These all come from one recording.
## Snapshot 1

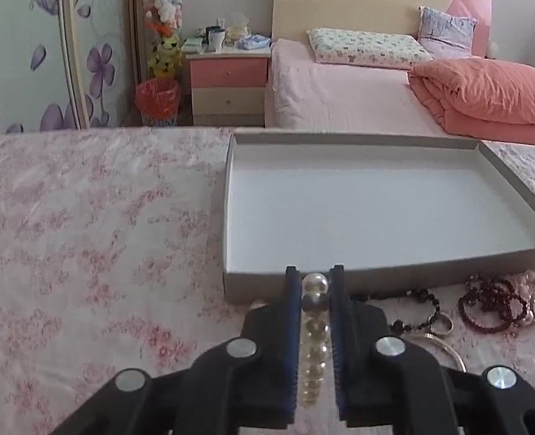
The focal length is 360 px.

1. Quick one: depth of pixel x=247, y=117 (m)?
It's roughly 2.073 meters from the lens.
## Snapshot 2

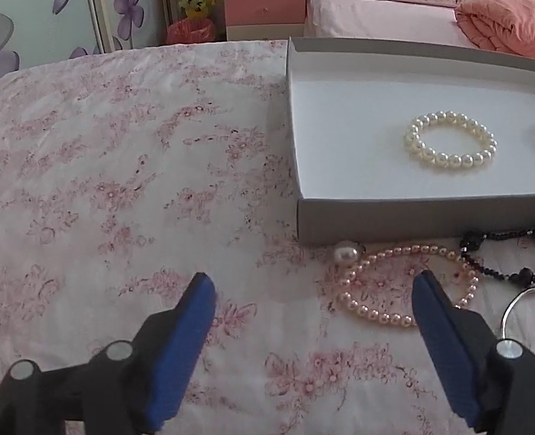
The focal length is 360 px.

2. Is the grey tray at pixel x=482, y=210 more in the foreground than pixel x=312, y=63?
yes
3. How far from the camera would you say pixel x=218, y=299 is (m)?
Roughly 0.174 meters from the viewpoint.
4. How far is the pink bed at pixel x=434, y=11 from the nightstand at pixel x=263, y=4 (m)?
Around 0.876 meters, point to point.
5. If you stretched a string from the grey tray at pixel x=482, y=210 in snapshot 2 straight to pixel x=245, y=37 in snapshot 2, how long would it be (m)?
Straight line: 1.926 meters.
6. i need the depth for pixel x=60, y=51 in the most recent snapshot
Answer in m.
Maybe 1.053 meters.
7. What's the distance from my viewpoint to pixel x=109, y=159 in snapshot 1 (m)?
Depth: 0.423 meters.
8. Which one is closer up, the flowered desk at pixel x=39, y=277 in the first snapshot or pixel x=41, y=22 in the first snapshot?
The nearer one is the flowered desk at pixel x=39, y=277 in the first snapshot.
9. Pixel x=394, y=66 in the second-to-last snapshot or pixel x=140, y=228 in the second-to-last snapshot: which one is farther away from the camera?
Farther: pixel x=394, y=66 in the second-to-last snapshot
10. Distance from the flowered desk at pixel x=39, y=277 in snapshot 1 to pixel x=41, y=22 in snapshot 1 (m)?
Just about 1.282 meters.
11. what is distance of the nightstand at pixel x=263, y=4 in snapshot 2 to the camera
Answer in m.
It's about 1.667 meters away.
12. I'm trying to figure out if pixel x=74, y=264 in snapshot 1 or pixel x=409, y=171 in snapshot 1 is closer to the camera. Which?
Pixel x=74, y=264 in snapshot 1 is the nearer one.
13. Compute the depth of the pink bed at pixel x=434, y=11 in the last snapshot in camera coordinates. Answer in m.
Somewhere near 1.345 meters.
